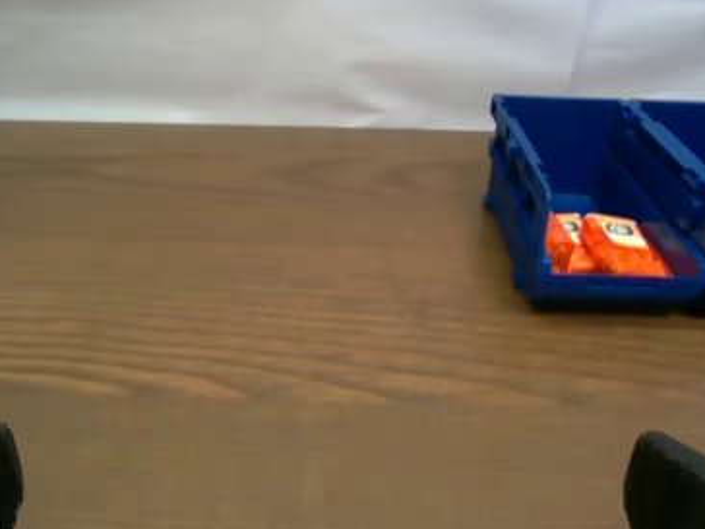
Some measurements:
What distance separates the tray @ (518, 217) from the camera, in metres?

It's 0.402 metres away.

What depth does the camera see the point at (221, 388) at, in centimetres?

Approximately 32.3 centimetres.

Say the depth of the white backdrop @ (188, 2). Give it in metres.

Somewhere near 0.534 metres.

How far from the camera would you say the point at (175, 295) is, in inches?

Close to 15.1 inches.

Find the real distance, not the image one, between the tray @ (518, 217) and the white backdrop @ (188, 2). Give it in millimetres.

That's roughly 345 millimetres.

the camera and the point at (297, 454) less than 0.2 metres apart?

Nope.

